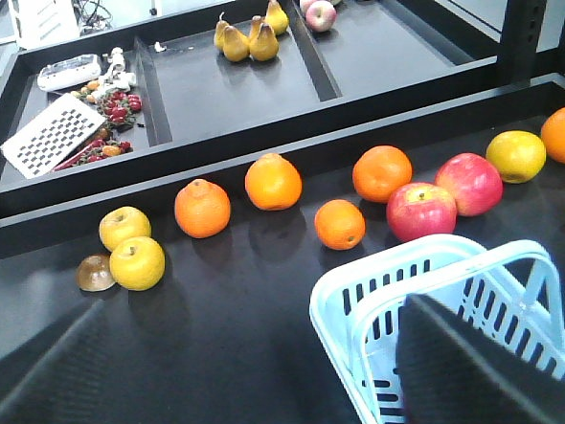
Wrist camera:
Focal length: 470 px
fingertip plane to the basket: 12.2 inches.
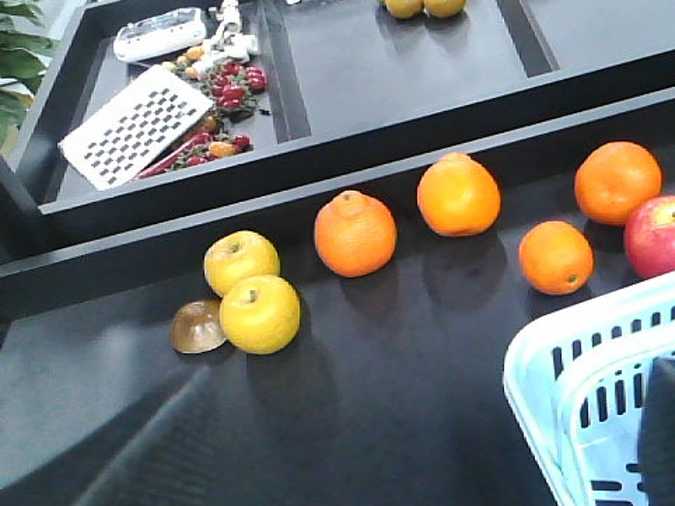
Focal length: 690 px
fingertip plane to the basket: 8.3 inches.
